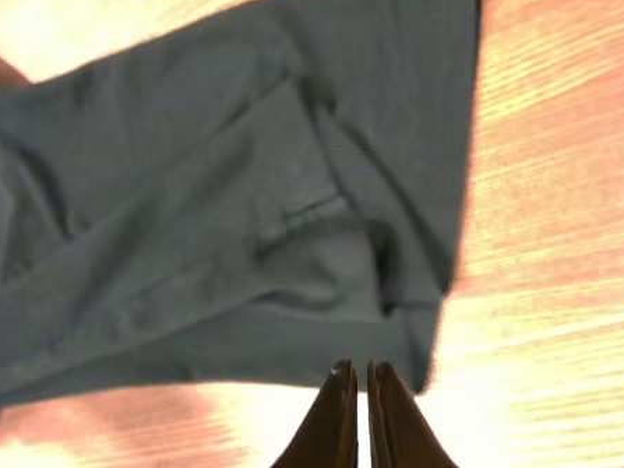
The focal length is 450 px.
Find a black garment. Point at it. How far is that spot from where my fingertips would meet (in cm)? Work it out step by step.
Where the fingertips would meet: pixel (370, 381), depth ≈ 9.5 cm
Black garment: pixel (197, 196), depth ≈ 32.5 cm
Forward = object depth − fingertip depth = 32.5 − 9.5 = 23.0 cm
Right of the fingertips ≈ -12.5 cm
Down from the fingertips ≈ -4.8 cm
Distance = √(forward² + right² + down²) = √(23.0² + (-12.5)² + (-4.8)²) = 26.6 cm
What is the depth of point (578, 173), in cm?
24.0
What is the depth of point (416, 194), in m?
0.27
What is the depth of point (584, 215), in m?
0.24
